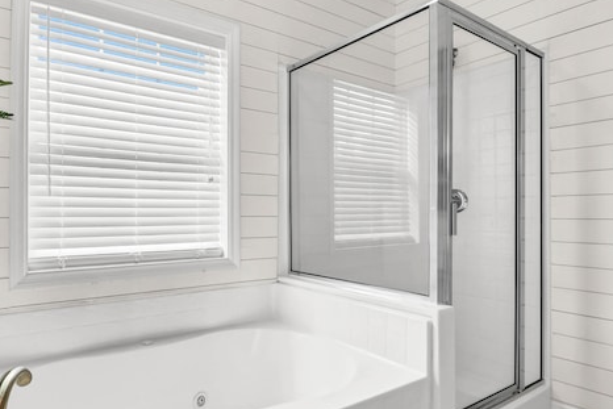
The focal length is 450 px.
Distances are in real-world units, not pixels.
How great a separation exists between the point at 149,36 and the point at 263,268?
131 centimetres

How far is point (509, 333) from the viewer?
2.22 meters

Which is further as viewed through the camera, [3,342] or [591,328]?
[591,328]

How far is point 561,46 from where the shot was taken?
2.40 metres

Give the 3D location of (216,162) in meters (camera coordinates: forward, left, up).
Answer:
(2.35, 0.47, 0.22)

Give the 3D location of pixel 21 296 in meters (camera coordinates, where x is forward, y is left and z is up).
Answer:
(1.76, 1.16, -0.37)

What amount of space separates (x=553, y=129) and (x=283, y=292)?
1645mm

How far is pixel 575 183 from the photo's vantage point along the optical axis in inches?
91.6

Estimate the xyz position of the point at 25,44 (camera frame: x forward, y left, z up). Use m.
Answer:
(1.77, 1.13, 0.64)

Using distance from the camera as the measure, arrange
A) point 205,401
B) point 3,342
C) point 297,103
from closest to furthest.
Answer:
point 3,342 → point 205,401 → point 297,103

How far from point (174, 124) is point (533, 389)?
87.8 inches

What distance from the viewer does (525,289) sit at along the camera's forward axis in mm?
2298

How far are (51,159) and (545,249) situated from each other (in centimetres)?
242

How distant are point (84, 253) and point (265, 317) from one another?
100 centimetres

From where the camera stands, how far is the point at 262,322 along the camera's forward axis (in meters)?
2.40

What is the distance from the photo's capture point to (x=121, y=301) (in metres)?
2.00

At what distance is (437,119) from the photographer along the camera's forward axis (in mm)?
1805

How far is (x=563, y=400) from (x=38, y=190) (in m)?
2.71

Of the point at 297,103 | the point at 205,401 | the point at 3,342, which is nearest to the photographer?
the point at 3,342

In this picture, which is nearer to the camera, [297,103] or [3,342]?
[3,342]

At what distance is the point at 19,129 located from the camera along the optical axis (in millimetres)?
1750

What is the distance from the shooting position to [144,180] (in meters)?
2.11

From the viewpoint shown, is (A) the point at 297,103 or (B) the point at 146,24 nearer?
(B) the point at 146,24
